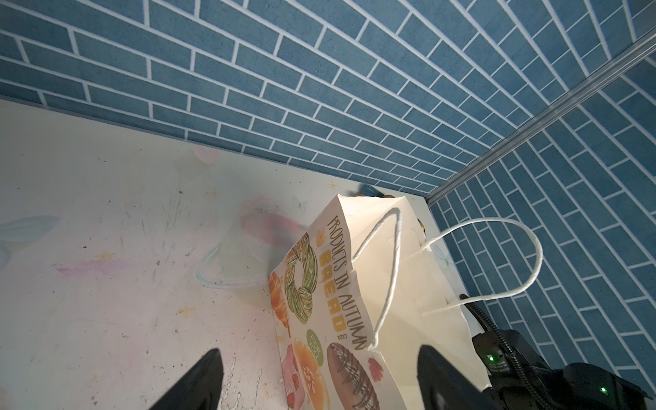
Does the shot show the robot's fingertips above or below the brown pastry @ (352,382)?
above
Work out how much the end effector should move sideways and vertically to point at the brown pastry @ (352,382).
3.0 cm right; 12.3 cm down
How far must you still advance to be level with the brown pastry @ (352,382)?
6.2 cm
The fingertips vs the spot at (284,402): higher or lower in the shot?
higher
